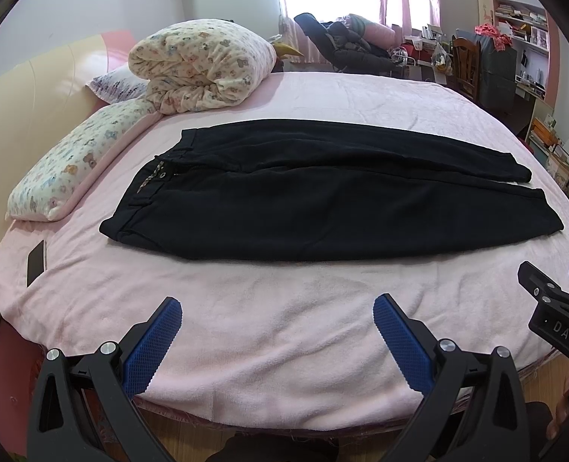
Question: Tell me the distance from the camera to the point at (102, 254).
Answer: 29.1 centimetres

Question: Tell me the distance from the camera to the rolled floral quilt seen at (200, 64).
Answer: 60.2 centimetres

Question: Tell me the distance from the camera to the pink bed cover seen at (278, 336).
Answer: 21.0 centimetres

Question: Tell me the distance from the camera to the point at (197, 105).
Answer: 68.4 centimetres

Question: Tell me the distance from the camera to the point at (404, 245).
Answer: 26.7 centimetres

Question: Tell me the distance from the camera to the point at (155, 184).
Answer: 39.3 centimetres

Question: Relative to the point at (97, 318), how far back does the point at (251, 176) sit?
Answer: 15.5 centimetres

